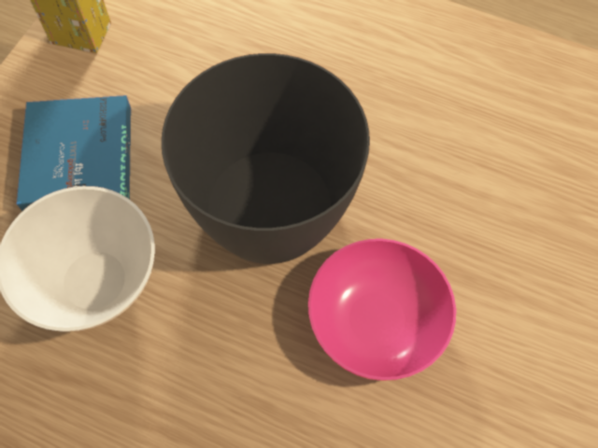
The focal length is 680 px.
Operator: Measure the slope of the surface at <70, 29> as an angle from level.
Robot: 90°
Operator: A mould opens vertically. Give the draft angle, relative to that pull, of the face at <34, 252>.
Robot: 32°
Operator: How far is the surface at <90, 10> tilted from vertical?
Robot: 0°
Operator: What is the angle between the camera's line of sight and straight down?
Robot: 25°
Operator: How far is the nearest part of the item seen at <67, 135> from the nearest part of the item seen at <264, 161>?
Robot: 9 centimetres
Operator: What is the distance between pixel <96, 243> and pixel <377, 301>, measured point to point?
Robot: 35 centimetres
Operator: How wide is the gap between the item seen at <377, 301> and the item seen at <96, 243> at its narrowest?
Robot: 17 centimetres
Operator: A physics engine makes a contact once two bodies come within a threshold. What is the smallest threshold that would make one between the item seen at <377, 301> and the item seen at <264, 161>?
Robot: 2 centimetres
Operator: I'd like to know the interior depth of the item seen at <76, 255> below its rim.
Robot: 8 centimetres
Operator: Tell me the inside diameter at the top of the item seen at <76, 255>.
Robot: 16 centimetres
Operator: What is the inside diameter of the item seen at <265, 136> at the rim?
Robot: 21 centimetres
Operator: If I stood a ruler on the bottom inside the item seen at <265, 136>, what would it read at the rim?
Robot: 16 centimetres
